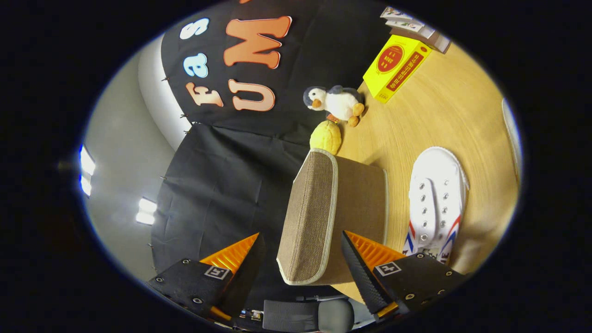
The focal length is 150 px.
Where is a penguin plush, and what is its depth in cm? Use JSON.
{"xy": [334, 102], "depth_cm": 46.3}
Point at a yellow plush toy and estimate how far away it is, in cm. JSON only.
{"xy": [326, 137], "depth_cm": 57.4}
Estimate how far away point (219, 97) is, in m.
0.821
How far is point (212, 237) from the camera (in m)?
0.858
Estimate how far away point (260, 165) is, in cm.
112.4
